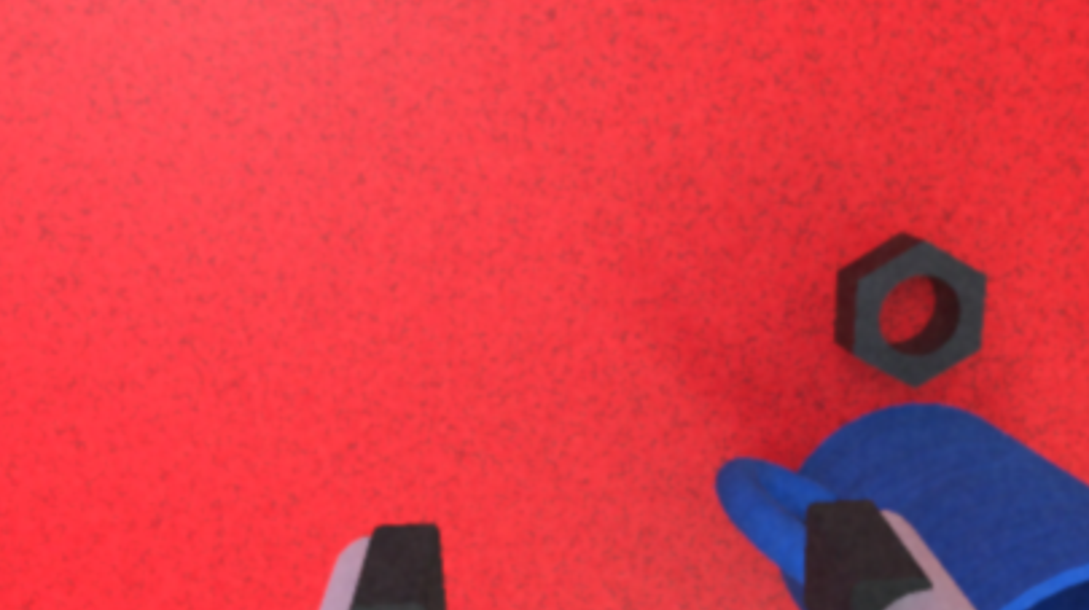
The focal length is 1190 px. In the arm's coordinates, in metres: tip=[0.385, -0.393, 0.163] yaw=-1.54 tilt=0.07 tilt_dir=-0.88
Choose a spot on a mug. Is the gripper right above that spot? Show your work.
Mug: at (1004, 560)
Where the gripper would land: (545, 346)
Offset right in the image: about 0.079 m
Offset up in the image: about -0.026 m
Image right, in the arm's axes = (cos(yaw), sin(yaw)) = (cos(-1.54), sin(-1.54)) = (0.031, -1.000)
Image up, in the arm's axes = (-sin(yaw), cos(yaw)) = (1.000, 0.031)
Move = offset right * image right + offset up * image up = 0.079 * (0.031, -1.000) + (-0.026) * (1.000, 0.031) = (-0.024, -0.080) m
New position = tip + move = (0.385, -0.393) + (-0.024, -0.080) = (0.361, -0.473) m
Length of the move = sqrt((-0.024)^2 + (-0.080)^2) = 0.084 m
Lined up (within 0.02 m)? 0.084 >= 0.02, so no
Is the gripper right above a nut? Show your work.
Nut: at (939, 331)
Where the gripper would land: (545, 346)
Offset right in the image: about 0.100 m
Offset up in the image: about -0.001 m
Image right, in the arm's axes = (cos(yaw), sin(yaw)) = (cos(-1.54), sin(-1.54)) = (0.031, -1.000)
Image up, in the arm's axes = (-sin(yaw), cos(yaw)) = (1.000, 0.031)
Move = offset right * image right + offset up * image up = 0.100 * (0.031, -1.000) + (-0.001) * (1.000, 0.031) = (0.002, -0.100) m
New position = tip + move = (0.385, -0.393) + (0.002, -0.100) = (0.387, -0.493) m
Length of the move = sqrt(0.002^2 + (-0.100)^2) = 0.100 m
Lined up (within 0.02 m)? 0.100 >= 0.02, so no
